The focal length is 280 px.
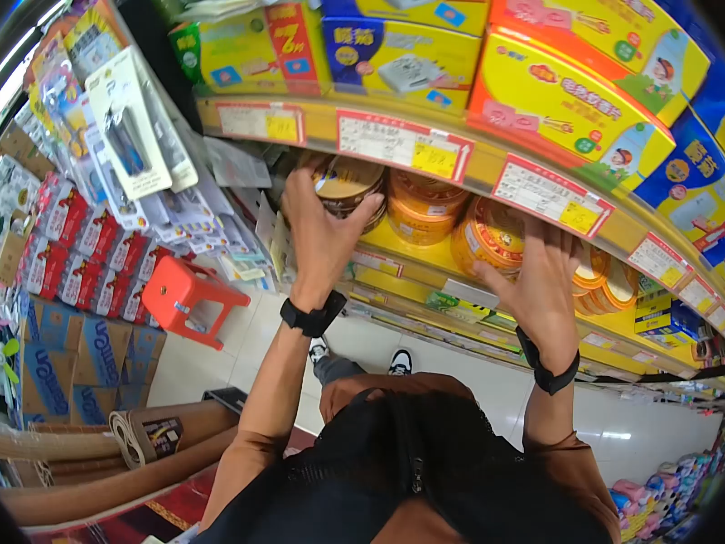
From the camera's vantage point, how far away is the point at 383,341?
129.4 cm

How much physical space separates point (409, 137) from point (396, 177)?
0.16 metres

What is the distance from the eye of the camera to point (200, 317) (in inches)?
55.57

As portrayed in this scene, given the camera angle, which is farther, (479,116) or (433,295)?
(433,295)

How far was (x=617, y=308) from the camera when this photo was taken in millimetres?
277

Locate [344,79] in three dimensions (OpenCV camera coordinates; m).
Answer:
(-0.011, -0.128, 0.153)

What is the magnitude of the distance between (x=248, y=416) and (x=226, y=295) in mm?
1095

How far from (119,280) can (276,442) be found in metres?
1.24

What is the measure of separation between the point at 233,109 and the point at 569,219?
0.930ft

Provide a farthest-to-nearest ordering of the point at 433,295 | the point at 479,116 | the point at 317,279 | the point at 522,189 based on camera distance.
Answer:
the point at 433,295
the point at 317,279
the point at 522,189
the point at 479,116

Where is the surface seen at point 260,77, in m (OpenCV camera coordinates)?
(-0.074, -0.143, 0.157)

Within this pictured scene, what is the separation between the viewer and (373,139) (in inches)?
7.09

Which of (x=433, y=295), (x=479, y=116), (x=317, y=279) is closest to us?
(x=479, y=116)

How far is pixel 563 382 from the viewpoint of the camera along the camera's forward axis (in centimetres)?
22.6

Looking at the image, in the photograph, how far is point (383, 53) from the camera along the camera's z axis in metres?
0.13

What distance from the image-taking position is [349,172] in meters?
0.33

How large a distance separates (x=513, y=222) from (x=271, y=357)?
336 mm

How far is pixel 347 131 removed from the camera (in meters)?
0.18

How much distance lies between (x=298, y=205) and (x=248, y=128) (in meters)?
0.12

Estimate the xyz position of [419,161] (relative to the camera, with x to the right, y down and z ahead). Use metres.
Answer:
(0.040, -0.077, 0.181)

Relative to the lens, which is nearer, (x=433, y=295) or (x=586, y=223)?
(x=586, y=223)

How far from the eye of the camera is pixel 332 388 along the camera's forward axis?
57.5 cm
